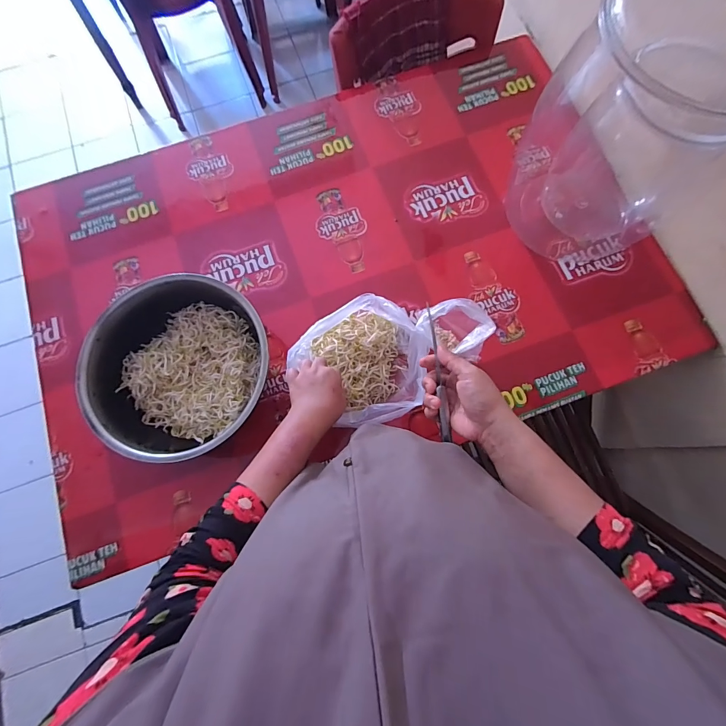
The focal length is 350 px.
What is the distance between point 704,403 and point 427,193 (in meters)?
0.70

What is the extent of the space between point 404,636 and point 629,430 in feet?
3.25

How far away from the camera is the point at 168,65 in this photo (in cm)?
161.1

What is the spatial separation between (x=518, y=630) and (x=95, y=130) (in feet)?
7.69

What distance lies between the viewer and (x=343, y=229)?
71.3 centimetres

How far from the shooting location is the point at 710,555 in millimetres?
707

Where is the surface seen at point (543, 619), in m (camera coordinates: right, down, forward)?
(0.096, 0.137, 0.186)

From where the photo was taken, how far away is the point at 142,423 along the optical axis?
2.001 ft

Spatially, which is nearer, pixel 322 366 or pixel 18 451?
pixel 322 366

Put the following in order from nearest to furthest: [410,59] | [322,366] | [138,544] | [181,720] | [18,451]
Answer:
1. [181,720]
2. [322,366]
3. [138,544]
4. [410,59]
5. [18,451]

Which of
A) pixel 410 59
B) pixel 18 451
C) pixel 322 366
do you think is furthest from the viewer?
pixel 18 451

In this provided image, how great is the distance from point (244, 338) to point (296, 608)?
500 mm

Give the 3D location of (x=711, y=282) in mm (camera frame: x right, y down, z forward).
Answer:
(619, -143, 621)

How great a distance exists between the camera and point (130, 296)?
576 mm

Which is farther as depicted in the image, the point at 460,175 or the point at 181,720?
the point at 460,175

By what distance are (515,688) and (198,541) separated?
0.31 m

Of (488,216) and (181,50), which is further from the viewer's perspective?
(181,50)

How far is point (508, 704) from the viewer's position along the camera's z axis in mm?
157

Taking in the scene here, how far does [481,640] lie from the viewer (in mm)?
182

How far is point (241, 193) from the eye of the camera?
73.9 centimetres

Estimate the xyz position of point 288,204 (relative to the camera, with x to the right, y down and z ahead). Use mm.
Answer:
(-156, -333, 732)

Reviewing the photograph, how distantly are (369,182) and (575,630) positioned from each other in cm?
76.5

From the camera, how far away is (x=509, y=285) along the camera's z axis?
678 mm
